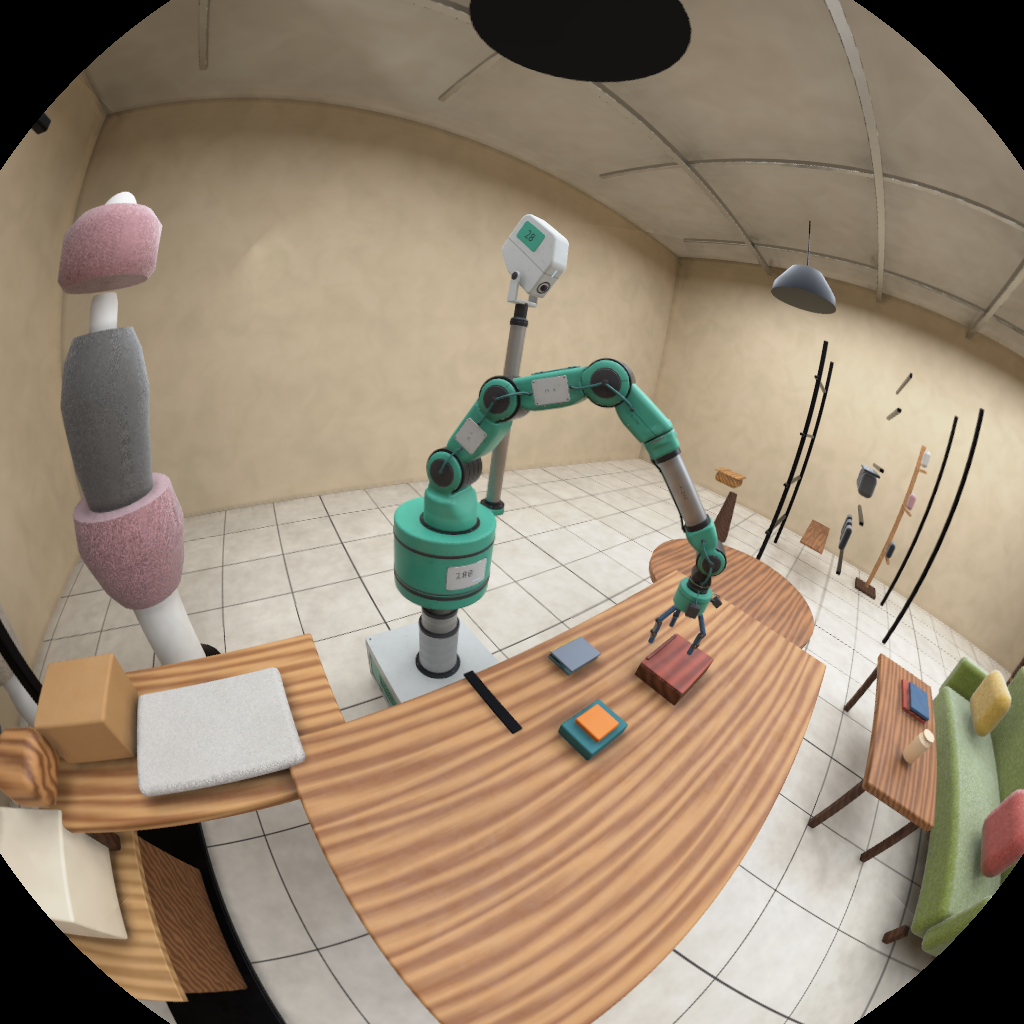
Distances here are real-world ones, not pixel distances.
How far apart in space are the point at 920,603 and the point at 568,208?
7351mm

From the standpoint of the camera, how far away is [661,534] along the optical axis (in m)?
3.806

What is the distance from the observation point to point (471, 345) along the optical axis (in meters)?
3.772

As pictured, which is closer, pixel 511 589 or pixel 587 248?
pixel 511 589

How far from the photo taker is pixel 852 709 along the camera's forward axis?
1584mm

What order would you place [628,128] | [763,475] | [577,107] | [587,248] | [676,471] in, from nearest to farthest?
[676,471], [577,107], [628,128], [587,248], [763,475]

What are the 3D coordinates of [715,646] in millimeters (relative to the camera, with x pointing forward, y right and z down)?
(1131, 728, 481)

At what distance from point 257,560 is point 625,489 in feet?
14.543

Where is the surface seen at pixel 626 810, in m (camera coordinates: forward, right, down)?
(0.600, 0.250, 0.652)

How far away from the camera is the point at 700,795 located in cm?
62.0

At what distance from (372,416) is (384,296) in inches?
47.48

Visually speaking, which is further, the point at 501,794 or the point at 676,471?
the point at 676,471

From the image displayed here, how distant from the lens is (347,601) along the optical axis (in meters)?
2.171

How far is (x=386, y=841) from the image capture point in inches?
18.91

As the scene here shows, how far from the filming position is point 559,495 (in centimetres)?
437.5

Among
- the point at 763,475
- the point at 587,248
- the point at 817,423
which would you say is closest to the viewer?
the point at 817,423

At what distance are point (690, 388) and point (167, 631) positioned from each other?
23.045 feet

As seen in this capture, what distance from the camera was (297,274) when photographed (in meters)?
2.375

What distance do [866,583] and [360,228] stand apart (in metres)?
6.912

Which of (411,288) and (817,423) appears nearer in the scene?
(411,288)

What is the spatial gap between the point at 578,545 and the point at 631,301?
13.485ft

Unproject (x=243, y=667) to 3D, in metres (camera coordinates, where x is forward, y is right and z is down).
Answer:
(0.792, -0.758, 0.439)

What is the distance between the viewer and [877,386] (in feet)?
10.325
